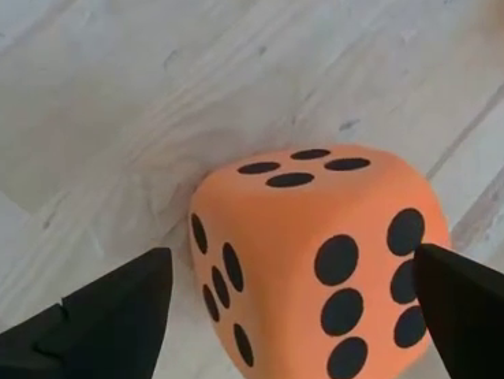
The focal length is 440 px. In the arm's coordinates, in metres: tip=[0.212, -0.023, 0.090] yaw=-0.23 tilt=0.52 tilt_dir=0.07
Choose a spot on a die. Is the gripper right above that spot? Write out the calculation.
Die: pixel (314, 272)
Where the gripper would land: (208, 211)
Offset right in the picture: about 0.017 m
Offset up in the picture: about -0.011 m
Picture right, in the arm's axes = (cos(yaw), sin(yaw)) = (cos(-0.23), sin(-0.23)) = (0.974, -0.228)
Picture up, in the arm's axes = (-sin(yaw), cos(yaw)) = (0.228, 0.974)
Move = offset right * picture right + offset up * picture up = 0.017 * (0.974, -0.228) + (-0.011) * (0.228, 0.974) = (0.014, -0.015) m
New position = tip + move = (0.212, -0.023) + (0.014, -0.015) = (0.226, -0.038) m
Distance to move = sqrt(0.014^2 + (-0.015)^2) = 0.021 m
Lined up (within 0.02 m)? 0.021 >= 0.02, so no
